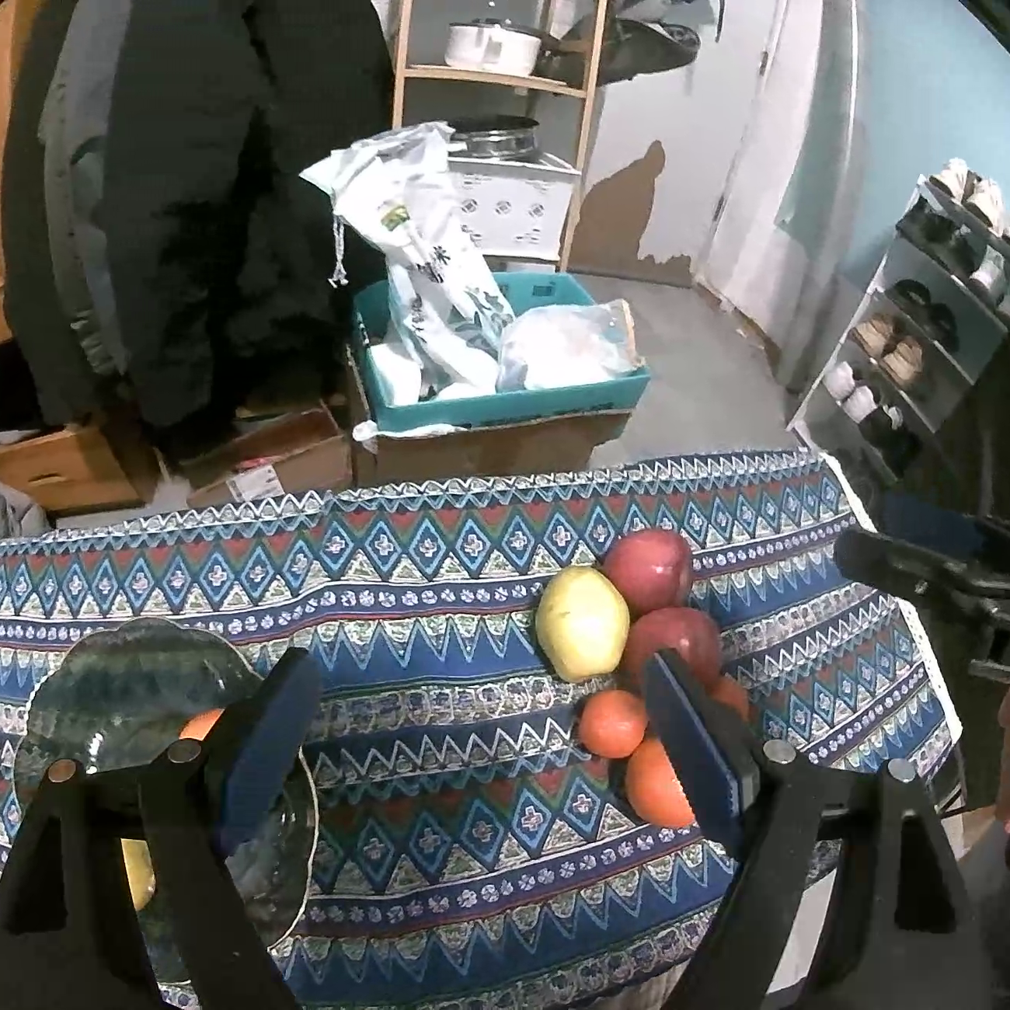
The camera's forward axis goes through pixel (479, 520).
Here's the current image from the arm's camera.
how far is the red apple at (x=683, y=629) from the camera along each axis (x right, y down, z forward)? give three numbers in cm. (13.3, 6.9, 28.6)
